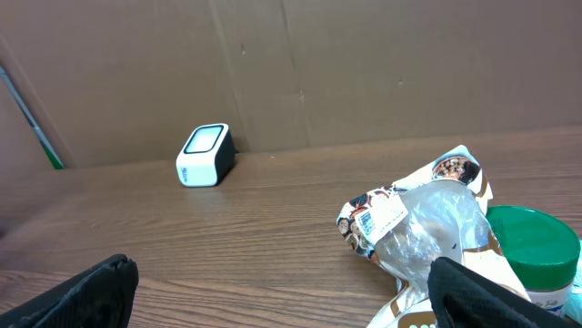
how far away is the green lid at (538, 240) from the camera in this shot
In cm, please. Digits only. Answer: 21.0
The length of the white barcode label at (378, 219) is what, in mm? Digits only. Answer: 46
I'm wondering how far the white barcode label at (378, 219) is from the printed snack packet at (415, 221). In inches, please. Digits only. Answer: 1.4
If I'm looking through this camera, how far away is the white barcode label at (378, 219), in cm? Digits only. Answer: 27.5
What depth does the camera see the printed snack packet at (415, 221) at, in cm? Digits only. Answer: 24.9
